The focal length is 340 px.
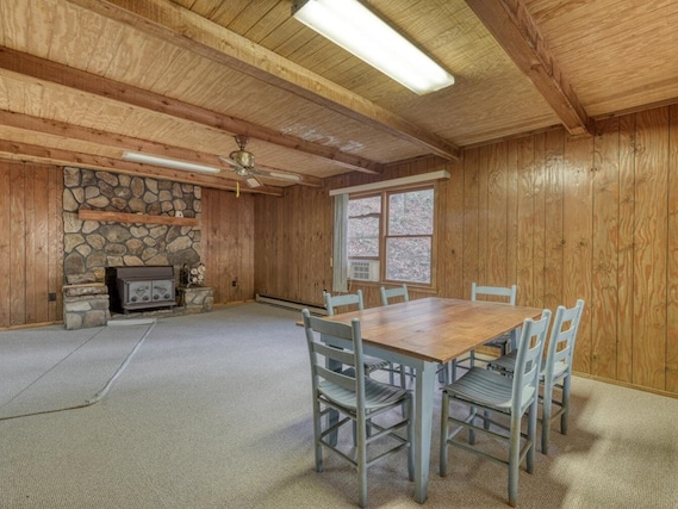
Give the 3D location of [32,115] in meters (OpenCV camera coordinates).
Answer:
(-2.98, -1.35, 3.21)

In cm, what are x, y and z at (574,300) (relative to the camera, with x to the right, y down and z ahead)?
(234, 46, 341)

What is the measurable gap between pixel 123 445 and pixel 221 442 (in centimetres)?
60

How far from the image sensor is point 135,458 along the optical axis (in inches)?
76.6

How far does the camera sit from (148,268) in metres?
5.79

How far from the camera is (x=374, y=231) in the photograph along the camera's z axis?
17.5 ft

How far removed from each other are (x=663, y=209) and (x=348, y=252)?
150 inches

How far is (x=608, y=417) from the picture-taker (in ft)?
8.35

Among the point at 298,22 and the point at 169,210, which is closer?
the point at 298,22

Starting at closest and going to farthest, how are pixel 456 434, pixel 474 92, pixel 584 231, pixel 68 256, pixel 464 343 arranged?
pixel 464 343, pixel 456 434, pixel 474 92, pixel 584 231, pixel 68 256

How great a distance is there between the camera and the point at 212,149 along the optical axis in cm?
438

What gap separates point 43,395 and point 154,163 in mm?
3394

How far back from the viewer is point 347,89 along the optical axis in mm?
2662

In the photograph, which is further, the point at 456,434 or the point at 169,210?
the point at 169,210

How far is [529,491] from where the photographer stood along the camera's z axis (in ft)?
5.76

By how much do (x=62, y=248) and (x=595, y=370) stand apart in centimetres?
720

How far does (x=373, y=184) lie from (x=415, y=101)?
88.0 inches

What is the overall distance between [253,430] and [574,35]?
3177mm

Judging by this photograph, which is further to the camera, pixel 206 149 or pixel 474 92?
pixel 206 149

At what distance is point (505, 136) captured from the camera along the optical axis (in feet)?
12.3

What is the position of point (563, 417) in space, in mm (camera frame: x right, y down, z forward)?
(1504, 1098, 2309)

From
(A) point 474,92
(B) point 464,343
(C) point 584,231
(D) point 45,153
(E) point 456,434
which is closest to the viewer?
(B) point 464,343

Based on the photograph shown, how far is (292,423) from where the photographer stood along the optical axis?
2.37m
